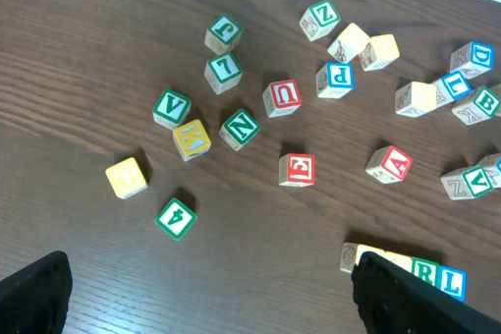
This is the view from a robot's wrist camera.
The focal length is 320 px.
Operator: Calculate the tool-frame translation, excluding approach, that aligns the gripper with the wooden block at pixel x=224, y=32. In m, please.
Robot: It's 0.015 m right and 0.041 m up in the gripper's frame.
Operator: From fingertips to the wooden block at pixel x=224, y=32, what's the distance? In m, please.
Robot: The wooden block at pixel x=224, y=32 is 0.306 m away.
